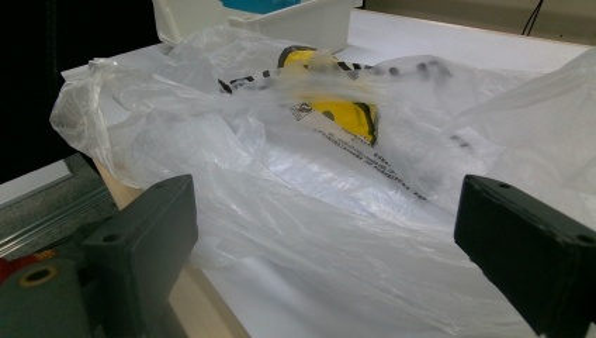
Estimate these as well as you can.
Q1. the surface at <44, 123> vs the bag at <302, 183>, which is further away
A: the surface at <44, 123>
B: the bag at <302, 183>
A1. A

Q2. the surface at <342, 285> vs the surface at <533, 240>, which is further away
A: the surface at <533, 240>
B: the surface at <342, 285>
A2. B

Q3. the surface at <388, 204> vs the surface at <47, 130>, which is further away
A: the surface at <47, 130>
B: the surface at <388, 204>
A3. A

